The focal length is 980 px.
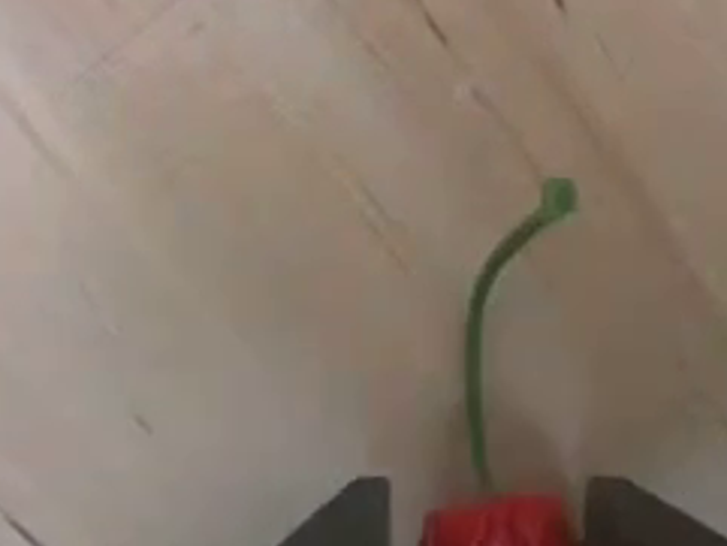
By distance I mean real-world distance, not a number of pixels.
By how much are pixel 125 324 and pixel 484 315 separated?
0.040 meters

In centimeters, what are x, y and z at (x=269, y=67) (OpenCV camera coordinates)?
(-0.9, -2.0, 9.9)

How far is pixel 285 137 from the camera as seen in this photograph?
10.1 cm

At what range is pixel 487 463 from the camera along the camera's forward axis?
0.359 ft

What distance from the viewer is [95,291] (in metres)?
0.110

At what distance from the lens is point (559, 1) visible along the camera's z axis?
0.092 meters

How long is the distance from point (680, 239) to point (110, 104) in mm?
60

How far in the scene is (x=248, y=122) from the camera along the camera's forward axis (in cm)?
10.1

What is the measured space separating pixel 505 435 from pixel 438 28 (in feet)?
0.146

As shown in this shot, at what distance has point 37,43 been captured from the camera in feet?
0.335

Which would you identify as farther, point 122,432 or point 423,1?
point 122,432

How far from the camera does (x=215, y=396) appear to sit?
11.2 cm

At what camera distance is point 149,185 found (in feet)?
0.345

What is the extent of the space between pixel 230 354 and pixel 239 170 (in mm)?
21

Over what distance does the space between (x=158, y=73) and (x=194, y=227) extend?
16 millimetres

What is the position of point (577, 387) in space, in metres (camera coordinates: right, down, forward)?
(0.023, 0.013, 0.105)

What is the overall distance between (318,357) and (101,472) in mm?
32

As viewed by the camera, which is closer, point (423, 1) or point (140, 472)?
point (423, 1)

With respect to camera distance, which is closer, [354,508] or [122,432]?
[354,508]

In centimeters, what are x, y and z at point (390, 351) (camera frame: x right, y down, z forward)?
(0.3, 0.9, 10.7)

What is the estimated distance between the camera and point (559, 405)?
0.347 ft
